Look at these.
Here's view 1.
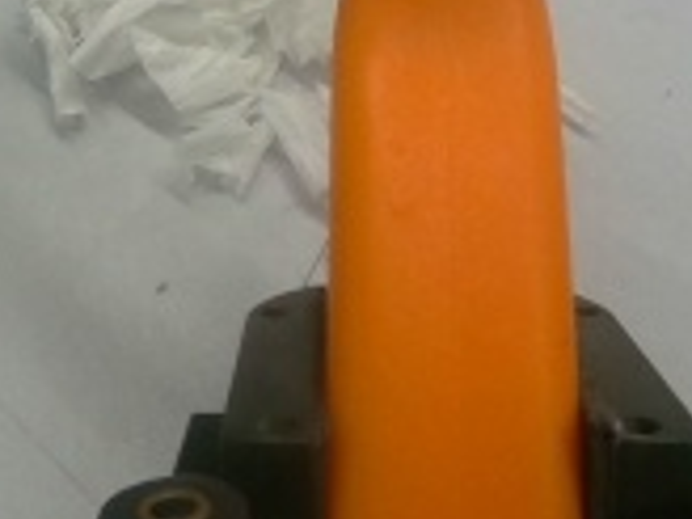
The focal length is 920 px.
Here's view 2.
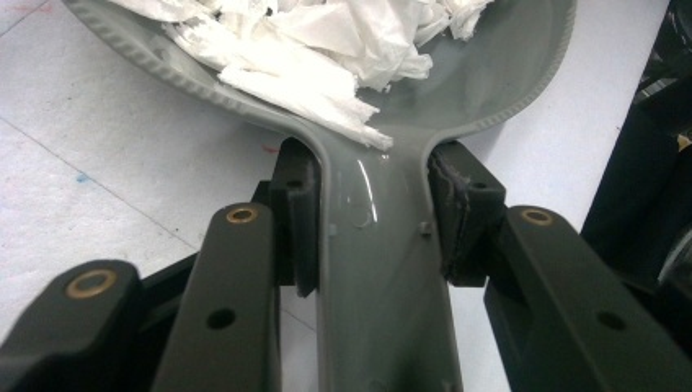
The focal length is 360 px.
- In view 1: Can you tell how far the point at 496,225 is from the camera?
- ~8.7 centimeters.
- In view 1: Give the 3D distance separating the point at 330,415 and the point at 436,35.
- ~4.0 centimeters.
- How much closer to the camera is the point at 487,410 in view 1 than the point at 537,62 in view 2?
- 2.8 centimeters.
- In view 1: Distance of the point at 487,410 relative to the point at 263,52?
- ~17.8 centimeters.
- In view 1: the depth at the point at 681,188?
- ~23.0 centimeters.
